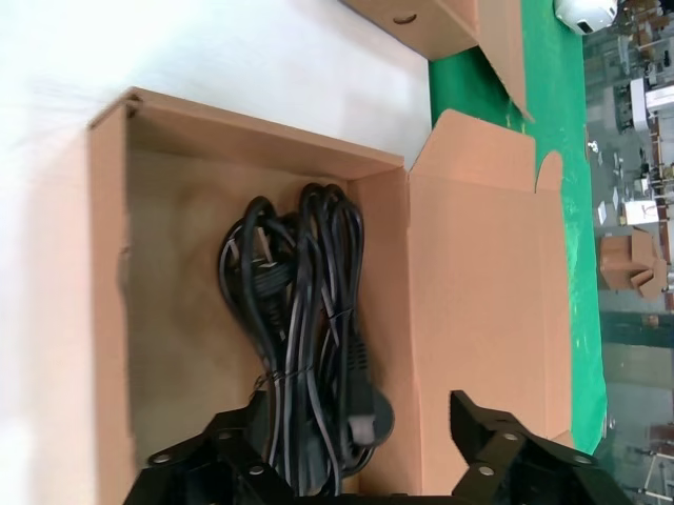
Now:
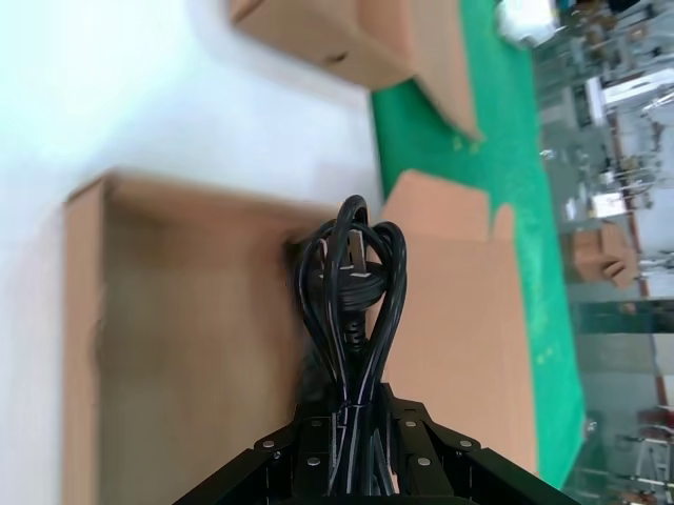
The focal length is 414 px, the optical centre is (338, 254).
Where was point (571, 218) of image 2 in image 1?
[601, 223]
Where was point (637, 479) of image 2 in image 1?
[645, 492]
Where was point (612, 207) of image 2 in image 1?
[645, 215]
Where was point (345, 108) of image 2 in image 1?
[405, 72]
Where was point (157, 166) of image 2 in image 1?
[238, 103]
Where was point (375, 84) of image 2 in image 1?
[435, 54]
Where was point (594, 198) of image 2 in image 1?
[627, 204]
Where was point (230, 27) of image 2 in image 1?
out of view
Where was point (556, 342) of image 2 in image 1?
[585, 335]
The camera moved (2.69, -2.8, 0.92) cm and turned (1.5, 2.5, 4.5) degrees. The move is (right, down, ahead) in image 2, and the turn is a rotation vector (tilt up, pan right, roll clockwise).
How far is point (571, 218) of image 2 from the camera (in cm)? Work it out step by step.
Same point in image 1: (601, 223)
Lens distortion: small
Without the rotation = (601, 223) rotated by (-1.5, -2.5, -4.5) degrees = (573, 215)
Shift in y = 215 - 218 = -3 px, too small to triangulate
Depth by eye ~ 385.4 cm
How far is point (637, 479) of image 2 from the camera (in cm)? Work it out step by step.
Same point in image 1: (645, 492)
Lens distortion: small
Without the rotation = (645, 492) rotated by (-1.5, -2.5, -4.5) degrees = (640, 475)
Shift in y = 475 - 479 = -4 px, too small to triangulate
Depth by eye ~ 381.7 cm
